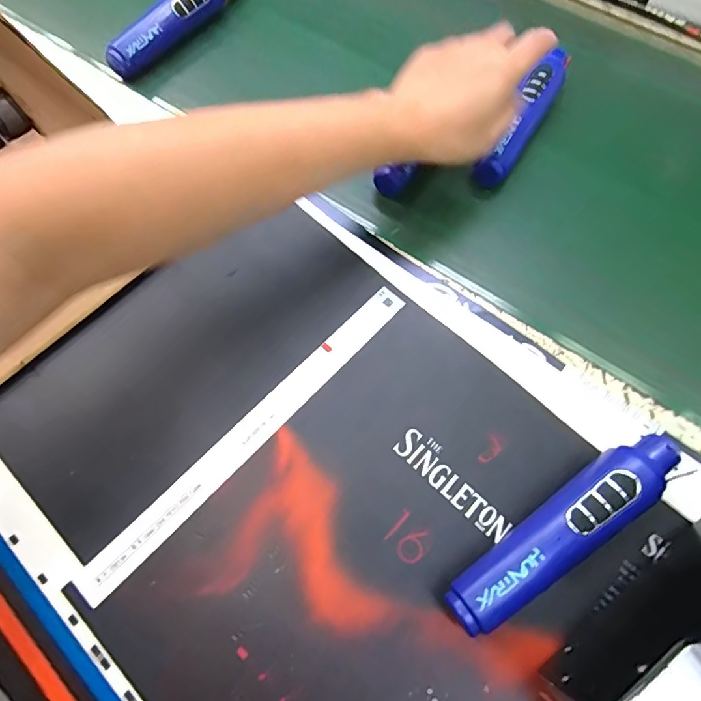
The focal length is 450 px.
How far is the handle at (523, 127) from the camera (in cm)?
42.9
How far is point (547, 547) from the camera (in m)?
0.26
